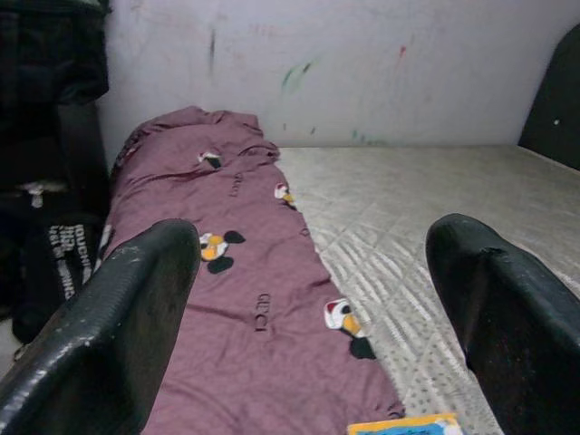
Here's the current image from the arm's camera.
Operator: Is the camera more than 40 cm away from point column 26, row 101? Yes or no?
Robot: Yes.
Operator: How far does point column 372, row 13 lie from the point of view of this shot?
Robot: 132.2 cm.
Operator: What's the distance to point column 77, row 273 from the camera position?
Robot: 102.7 cm.
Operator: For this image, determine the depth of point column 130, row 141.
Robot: 124.1 cm.
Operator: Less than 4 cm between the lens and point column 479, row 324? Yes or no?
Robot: No.
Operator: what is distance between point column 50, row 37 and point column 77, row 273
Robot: 59.7 cm.
